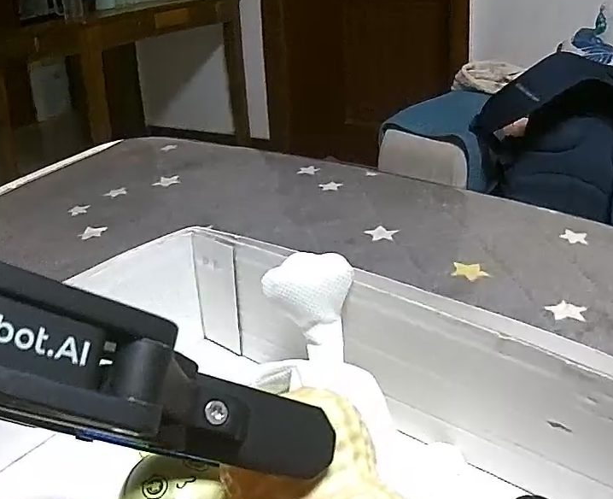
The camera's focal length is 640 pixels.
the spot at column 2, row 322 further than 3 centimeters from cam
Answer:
Yes.
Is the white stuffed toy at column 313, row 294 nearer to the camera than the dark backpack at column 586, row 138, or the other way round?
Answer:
That's the white stuffed toy.
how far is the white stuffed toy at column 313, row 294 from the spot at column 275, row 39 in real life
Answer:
About 228.5 centimeters.
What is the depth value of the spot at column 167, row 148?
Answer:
Its depth is about 72.9 centimeters.
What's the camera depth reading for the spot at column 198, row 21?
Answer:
The depth is 230.1 centimeters.
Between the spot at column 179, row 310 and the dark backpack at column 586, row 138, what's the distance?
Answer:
Roughly 102.7 centimeters in a straight line.
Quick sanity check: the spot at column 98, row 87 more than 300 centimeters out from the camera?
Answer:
No.
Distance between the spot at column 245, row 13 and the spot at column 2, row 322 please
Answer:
Around 252.9 centimeters, point to point.
